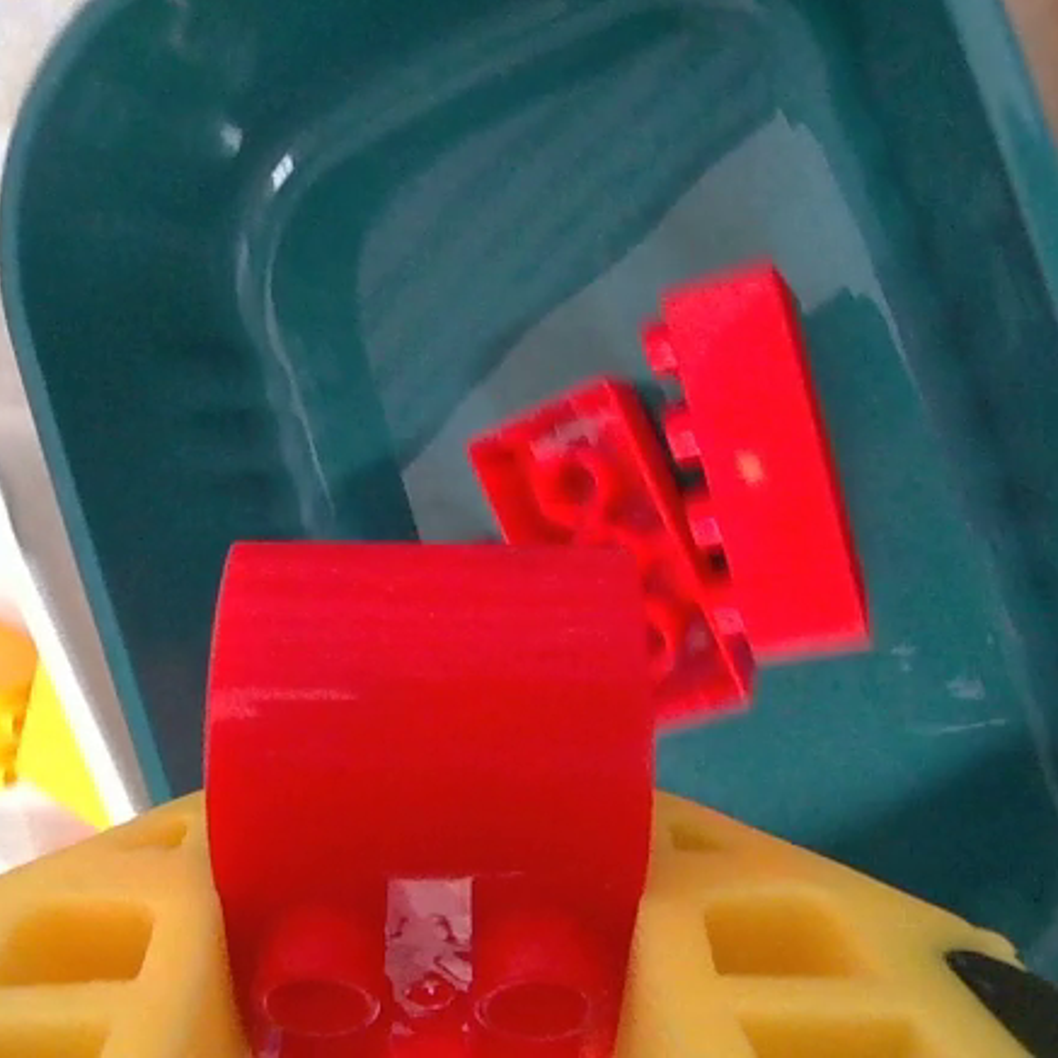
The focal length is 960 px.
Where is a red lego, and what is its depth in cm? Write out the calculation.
Location: (432, 744)
Opposite edges: (206, 799), (649, 803)
Apparent size = sqrt((649 - 206)^2 + (803 - 799)^2) = 443 px
True size ≈ 2.9 cm
Distance from the camera = focal length * true size / apparent size = 960 * 2.9 / 443 = 6.3 cm
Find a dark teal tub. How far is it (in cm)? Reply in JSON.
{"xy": [366, 173], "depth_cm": 21.6}
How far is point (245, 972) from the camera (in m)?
0.069
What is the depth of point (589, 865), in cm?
6.3
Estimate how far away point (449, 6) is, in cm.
18.7
